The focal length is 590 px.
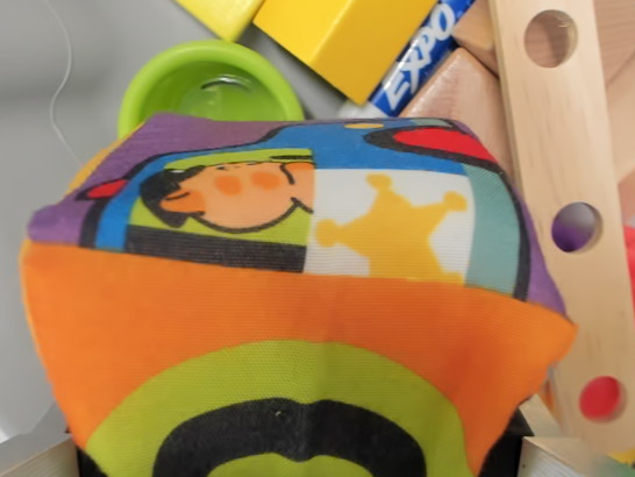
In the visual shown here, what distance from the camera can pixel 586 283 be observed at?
0.534 ft

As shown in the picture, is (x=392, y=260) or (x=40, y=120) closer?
(x=392, y=260)

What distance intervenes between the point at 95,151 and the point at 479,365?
15.0cm

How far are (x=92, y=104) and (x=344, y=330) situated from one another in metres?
0.144

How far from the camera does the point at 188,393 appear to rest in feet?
0.286

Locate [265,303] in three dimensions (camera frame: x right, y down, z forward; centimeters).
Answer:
(-0.7, 0.9, 8.0)

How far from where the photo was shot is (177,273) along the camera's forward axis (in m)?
0.079

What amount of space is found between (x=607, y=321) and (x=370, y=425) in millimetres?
104

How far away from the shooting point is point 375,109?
7.65 inches

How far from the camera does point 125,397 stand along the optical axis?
8.8 cm

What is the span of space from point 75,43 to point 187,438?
0.140 metres

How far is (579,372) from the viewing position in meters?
0.166

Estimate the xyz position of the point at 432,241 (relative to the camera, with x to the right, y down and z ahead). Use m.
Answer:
(0.016, 0.000, 0.082)

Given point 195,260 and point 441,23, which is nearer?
point 195,260

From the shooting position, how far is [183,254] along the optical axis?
7.9 centimetres

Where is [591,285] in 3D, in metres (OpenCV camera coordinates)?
(0.076, 0.013, 0.163)

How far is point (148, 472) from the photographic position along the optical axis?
0.311ft

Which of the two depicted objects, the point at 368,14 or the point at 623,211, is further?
the point at 623,211

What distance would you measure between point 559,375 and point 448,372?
0.308ft

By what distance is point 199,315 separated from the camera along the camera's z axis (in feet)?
0.267

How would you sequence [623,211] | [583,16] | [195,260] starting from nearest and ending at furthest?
[195,260], [583,16], [623,211]

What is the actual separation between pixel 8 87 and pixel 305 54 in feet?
0.278

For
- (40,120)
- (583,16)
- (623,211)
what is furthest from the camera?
(623,211)
